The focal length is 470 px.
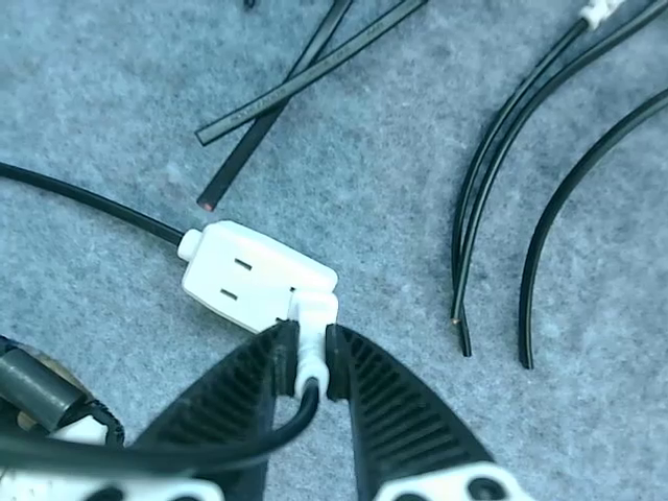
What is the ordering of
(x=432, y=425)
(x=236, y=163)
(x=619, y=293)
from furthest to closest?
(x=619, y=293) > (x=236, y=163) > (x=432, y=425)

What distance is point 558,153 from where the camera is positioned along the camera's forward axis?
165 mm

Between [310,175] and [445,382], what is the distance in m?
0.094

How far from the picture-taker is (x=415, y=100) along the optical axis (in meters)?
0.167

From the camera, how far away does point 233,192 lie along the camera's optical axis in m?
0.177

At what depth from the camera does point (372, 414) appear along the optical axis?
9.5cm

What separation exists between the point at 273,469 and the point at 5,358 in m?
0.116

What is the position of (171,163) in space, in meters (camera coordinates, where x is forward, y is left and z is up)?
(0.178, 0.065, 0.033)

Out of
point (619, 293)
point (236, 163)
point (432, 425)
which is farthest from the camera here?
point (619, 293)

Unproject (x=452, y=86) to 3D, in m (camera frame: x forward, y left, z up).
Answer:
(0.165, -0.037, 0.058)

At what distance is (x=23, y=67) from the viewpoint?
0.176 m

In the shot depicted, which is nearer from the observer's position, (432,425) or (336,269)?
(432,425)

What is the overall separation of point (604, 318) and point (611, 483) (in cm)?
6.5

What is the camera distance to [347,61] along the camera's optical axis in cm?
16.3

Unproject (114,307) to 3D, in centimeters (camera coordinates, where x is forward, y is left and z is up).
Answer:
(18.9, 9.2, -2.3)

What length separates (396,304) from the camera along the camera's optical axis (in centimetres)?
17.8

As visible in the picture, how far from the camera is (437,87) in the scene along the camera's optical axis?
16.5cm

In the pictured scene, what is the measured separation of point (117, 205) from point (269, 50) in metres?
0.081

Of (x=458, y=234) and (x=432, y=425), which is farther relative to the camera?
(x=458, y=234)

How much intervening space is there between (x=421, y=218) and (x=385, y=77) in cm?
5.1

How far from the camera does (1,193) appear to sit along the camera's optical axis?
0.185 meters

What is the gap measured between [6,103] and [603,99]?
0.716ft

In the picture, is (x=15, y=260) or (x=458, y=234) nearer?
(x=458, y=234)
